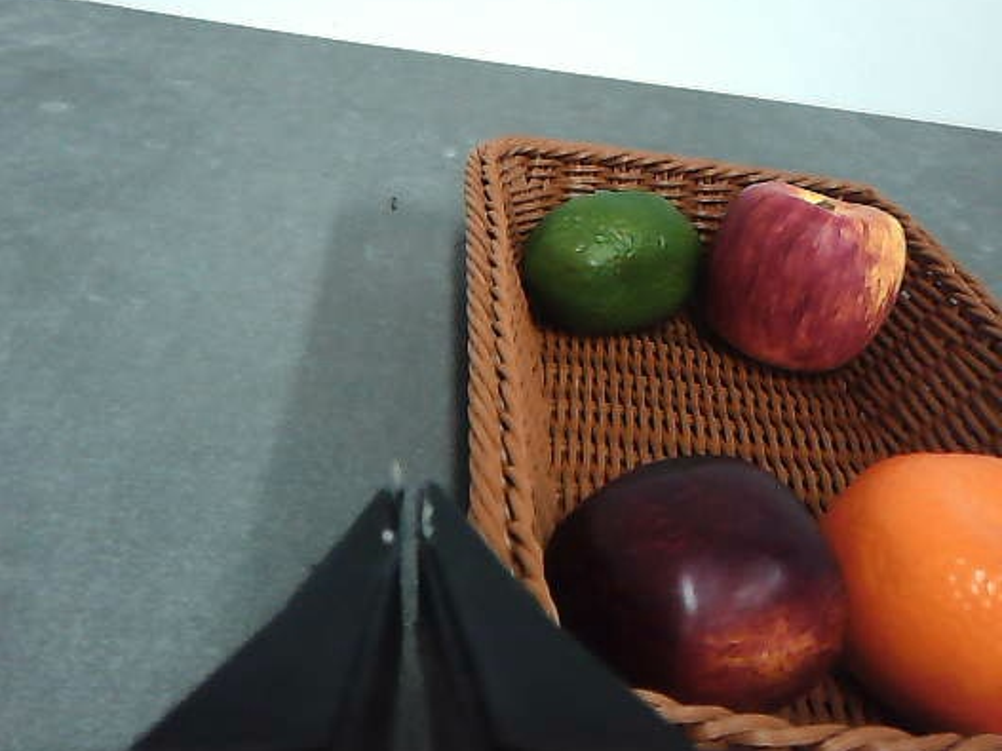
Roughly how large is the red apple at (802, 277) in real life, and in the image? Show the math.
Real span ≈ 6.9 cm
Endpoints: (779, 366), (825, 195)
Span in the image = sqrt((825 - 779)^2 + (366 - 195)^2) = 177 px
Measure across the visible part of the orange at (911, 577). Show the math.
Real span ≈ 6.6 cm
Endpoints: (911, 455), (911, 715)
Span in the image = 715 - 455 = 260 px
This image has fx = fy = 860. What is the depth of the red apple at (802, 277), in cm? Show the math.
Distance = focal length * real span / span in the image = 860 * 6.9 / 177 = 33.5 cm
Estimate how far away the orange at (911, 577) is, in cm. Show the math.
Distance = focal length * real span / span in the image = 860 * 6.6 / 260 = 21.8 cm
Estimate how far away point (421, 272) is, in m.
0.415
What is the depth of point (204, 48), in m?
0.662
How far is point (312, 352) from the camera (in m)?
0.350
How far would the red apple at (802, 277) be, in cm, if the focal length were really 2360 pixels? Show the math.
Distance = focal length * real span / span in the image = 2360 * 6.9 / 177 = 92.0 cm
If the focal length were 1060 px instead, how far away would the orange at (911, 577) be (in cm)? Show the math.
Distance = focal length * real span / span in the image = 1060 * 6.6 / 260 = 26.9 cm
